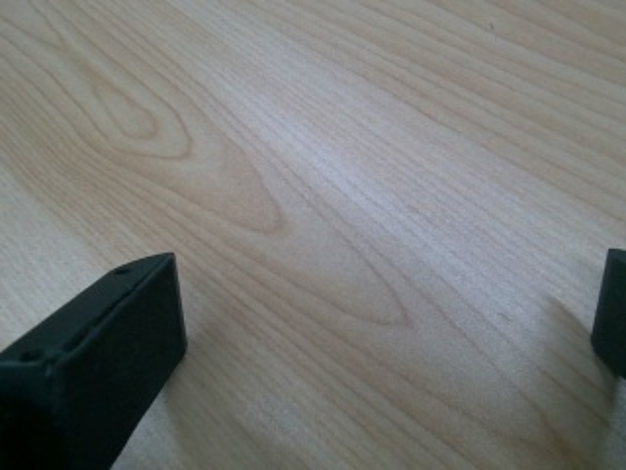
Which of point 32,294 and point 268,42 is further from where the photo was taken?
point 268,42

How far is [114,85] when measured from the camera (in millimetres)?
139

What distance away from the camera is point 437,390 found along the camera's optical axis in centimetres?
9.0

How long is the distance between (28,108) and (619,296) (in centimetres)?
16.4

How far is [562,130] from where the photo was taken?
0.390 ft

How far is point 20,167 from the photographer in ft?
0.413

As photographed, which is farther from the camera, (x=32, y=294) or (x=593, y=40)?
(x=593, y=40)

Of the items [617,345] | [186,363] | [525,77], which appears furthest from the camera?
[525,77]

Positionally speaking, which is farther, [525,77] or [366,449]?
[525,77]

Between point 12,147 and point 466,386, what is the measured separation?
0.455 feet

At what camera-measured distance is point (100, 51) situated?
146 mm

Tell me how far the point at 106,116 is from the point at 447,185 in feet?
0.336

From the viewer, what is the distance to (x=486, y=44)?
0.137m

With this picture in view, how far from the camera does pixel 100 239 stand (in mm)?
113

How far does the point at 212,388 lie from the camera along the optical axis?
94mm

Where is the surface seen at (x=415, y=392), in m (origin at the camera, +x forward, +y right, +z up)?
(0.090, 0.022, -0.034)

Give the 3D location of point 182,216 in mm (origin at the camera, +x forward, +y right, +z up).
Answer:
(115, -34, 5)

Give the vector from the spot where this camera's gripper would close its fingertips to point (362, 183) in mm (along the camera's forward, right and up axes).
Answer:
(4, -4, 21)

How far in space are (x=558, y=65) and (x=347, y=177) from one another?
81 millimetres

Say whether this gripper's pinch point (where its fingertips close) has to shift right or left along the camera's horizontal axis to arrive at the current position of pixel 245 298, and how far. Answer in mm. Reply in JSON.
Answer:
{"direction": "left", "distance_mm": 34}

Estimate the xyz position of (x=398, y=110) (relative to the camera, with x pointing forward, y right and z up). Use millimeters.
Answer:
(126, 26, 37)

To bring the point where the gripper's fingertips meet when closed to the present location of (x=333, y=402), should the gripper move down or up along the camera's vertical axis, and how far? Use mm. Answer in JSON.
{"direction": "down", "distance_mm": 29}

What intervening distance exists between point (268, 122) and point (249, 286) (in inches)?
2.03

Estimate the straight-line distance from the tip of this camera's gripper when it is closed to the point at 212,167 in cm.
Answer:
5.3

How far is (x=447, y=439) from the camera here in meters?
0.086

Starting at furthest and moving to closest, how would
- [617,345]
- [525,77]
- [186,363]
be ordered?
[525,77] → [186,363] → [617,345]
